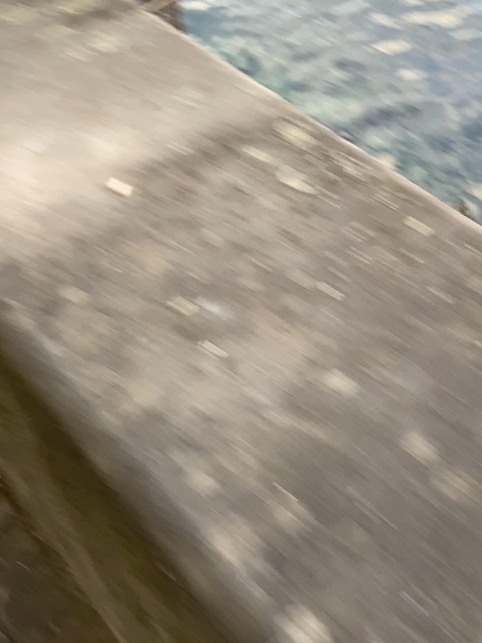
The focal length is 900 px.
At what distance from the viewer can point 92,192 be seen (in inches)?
38.2

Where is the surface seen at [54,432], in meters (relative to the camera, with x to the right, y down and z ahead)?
(-0.18, 0.11, 0.90)

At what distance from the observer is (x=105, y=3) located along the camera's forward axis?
128 cm

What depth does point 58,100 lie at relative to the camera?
1.11 meters

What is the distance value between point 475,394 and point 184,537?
26 centimetres

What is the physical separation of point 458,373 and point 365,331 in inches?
3.6

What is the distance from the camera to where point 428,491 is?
0.67 metres

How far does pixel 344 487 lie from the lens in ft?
2.22

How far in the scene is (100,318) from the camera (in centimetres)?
83

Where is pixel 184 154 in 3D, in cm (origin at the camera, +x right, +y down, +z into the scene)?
(-6, -18, 101)

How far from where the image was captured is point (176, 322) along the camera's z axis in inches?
32.3

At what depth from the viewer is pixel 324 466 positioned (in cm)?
69

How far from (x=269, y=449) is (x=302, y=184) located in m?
0.34

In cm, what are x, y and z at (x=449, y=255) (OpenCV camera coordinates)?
(20, -6, 84)

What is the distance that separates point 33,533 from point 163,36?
81 centimetres

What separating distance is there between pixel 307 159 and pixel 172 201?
0.15 metres

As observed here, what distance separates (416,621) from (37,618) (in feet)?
3.05

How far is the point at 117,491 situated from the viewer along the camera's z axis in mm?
738
